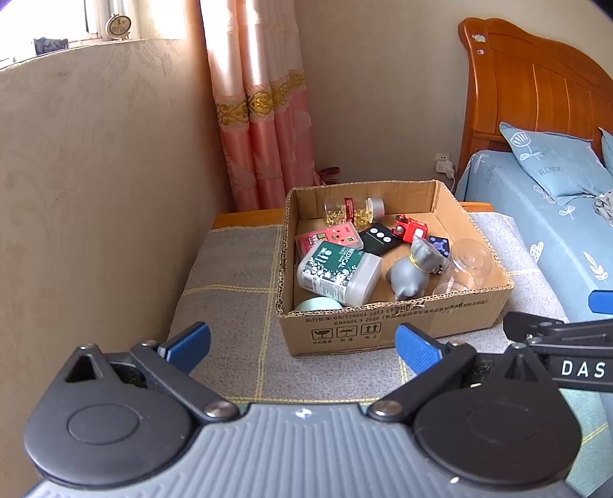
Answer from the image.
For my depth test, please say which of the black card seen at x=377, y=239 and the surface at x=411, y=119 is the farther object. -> the surface at x=411, y=119
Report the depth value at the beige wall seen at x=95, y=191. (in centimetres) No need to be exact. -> 24 centimetres
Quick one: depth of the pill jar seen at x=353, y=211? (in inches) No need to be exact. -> 16 inches
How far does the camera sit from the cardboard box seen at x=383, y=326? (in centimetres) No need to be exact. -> 27 centimetres
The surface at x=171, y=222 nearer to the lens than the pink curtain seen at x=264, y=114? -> yes
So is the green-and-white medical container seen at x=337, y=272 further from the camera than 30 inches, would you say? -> no
